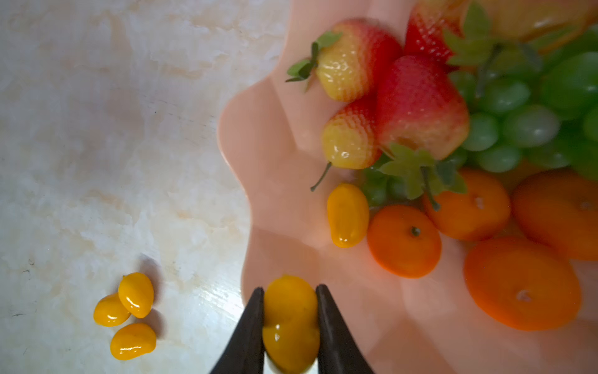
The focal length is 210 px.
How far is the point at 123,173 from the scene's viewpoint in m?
0.22

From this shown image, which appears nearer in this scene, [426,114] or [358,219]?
[426,114]

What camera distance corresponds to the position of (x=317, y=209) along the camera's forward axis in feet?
0.49

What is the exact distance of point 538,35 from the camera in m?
0.08

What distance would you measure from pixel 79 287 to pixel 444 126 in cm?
35.0

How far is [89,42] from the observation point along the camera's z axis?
24.3 centimetres

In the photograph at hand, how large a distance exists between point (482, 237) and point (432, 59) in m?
0.10

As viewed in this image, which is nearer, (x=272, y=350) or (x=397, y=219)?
(x=272, y=350)

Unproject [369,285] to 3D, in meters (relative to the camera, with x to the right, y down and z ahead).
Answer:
(0.051, 0.064, 0.137)

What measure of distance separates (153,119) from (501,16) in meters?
0.26

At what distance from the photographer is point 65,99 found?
0.808 ft

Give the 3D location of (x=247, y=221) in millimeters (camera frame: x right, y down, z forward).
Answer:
(-40, 34, 188)

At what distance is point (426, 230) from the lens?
4.89 inches

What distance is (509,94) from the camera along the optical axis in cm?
10.2

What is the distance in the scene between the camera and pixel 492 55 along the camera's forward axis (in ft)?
0.29

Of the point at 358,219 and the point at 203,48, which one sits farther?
the point at 203,48

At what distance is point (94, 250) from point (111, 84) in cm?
17.0
